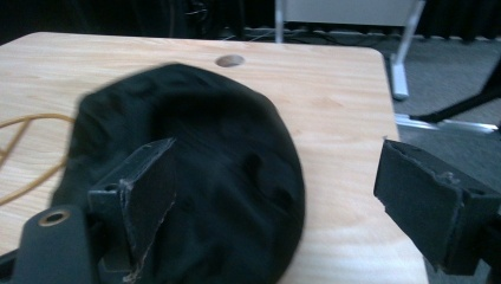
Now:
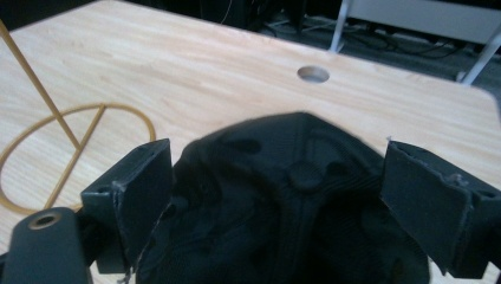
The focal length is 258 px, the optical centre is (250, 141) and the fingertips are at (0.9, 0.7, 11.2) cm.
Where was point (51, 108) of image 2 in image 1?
out of view
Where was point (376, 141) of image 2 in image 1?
[280, 100]
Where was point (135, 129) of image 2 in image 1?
[61, 131]
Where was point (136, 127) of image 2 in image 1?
[62, 129]
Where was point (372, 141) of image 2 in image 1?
[277, 100]
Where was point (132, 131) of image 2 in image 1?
[59, 133]
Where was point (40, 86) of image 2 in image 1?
out of view
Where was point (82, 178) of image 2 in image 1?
[6, 179]
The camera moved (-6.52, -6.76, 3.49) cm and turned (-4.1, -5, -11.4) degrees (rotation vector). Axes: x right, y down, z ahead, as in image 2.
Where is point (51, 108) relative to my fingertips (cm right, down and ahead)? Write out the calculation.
Match in image 1: out of view, so can't triangulate
Estimated depth ≈ 25.2 cm
Right of the camera ≈ -19.6 cm
Down from the camera ≈ -3.3 cm
From the fingertips = (right, down, depth) - fingertips = (-19.6, -3.3, 25.2) - (0.9, 0.7, 11.2) = (-20.5, -4.0, 14.0) cm
Between the fingers? no
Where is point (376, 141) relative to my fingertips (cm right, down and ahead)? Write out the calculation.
Match in image 1: (280, 100)
Lens distortion: small
Without the rotation = (280, 100) rotated by (4.1, 5, 11.4) degrees = (313, 89)
Shift in x = 313 - 376 = -63 px
Pixels from centre = 313 - 250 = 63 px
Depth = (focal length × move right - pixels from centre × move ahead) / shift = (258 × (-6.52) - 63 × 3.49) / (-63) = (-1682.16 - 219.87) / (-63) = -1902.03 / (-63) = 30.2 cm
Right of the camera ≈ 14.9 cm
Down from the camera ≈ 0.0 cm
From the fingertips = (right, down, depth) - fingertips = (14.9, 0.0, 30.2) - (0.9, 0.7, 11.2) = (14.0, -0.7, 19.0) cm
Between the fingers? no
